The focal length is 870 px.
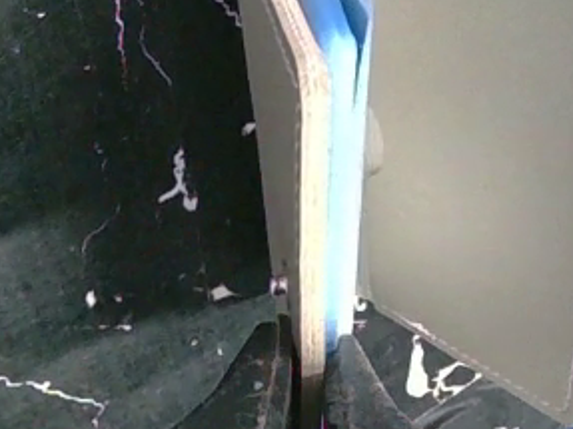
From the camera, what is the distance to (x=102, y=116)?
169mm

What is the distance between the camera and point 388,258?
0.197 meters

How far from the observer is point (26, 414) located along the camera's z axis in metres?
0.192

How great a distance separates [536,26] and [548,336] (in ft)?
0.206

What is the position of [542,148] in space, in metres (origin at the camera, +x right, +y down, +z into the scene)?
(0.044, -0.011, 0.148)

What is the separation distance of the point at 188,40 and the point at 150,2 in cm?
1.2

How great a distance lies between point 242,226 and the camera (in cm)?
20.4

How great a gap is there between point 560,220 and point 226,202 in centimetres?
7.7

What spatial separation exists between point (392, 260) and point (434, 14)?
0.063 m

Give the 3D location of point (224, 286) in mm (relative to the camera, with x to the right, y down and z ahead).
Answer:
(-15, 17, 210)

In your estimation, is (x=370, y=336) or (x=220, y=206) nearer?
(x=220, y=206)

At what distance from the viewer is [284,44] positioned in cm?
10.7

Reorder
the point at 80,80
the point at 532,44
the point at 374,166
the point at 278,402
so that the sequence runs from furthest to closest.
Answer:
the point at 374,166, the point at 80,80, the point at 532,44, the point at 278,402

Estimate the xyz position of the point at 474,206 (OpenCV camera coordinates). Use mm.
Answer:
(37, -2, 168)

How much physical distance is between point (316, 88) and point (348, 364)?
0.041 metres

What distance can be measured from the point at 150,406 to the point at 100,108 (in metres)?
0.081

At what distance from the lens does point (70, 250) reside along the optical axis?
179mm

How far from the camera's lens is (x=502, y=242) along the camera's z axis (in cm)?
16.7

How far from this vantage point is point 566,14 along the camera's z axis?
13.3cm

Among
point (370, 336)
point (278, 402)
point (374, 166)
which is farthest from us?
point (370, 336)

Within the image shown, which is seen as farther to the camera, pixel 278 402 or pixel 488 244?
pixel 488 244

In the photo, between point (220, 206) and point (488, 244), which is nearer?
point (488, 244)

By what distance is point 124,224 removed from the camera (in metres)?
0.184
